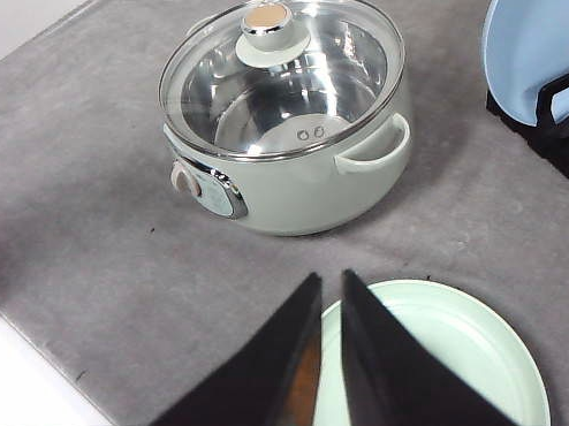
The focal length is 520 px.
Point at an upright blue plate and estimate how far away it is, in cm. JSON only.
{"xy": [568, 5], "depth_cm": 52.9}
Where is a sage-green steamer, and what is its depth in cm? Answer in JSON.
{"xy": [310, 202], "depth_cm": 47.2}
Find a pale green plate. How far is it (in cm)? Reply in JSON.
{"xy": [470, 351], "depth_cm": 43.1}
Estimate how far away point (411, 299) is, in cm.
45.7
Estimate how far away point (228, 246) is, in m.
0.542
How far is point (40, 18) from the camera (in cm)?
149.7
